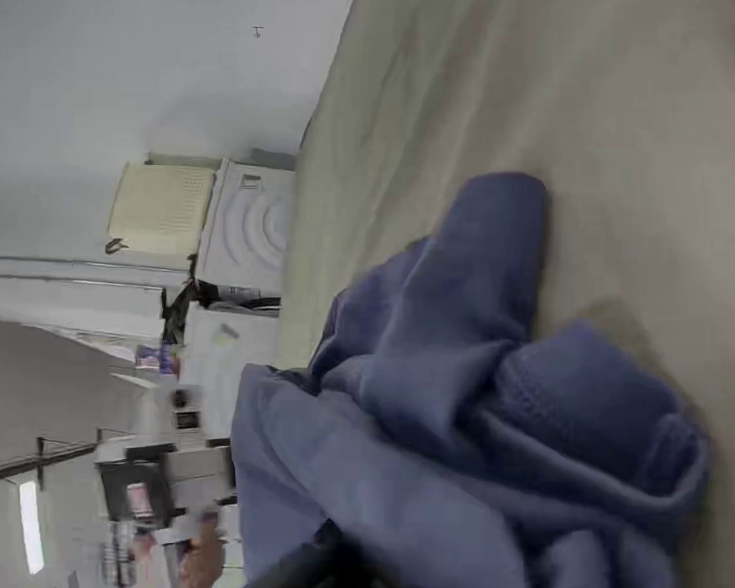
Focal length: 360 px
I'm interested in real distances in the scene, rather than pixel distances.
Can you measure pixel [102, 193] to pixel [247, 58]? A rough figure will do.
1.32 metres
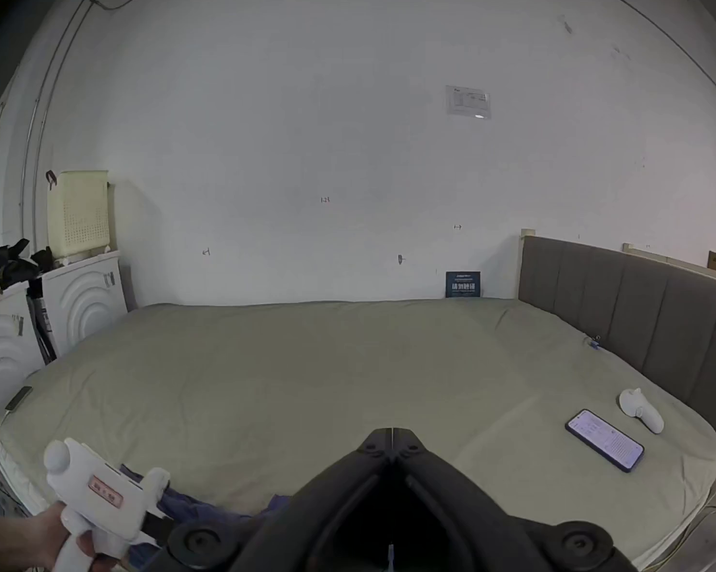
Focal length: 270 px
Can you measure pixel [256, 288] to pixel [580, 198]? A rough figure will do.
1.77 metres
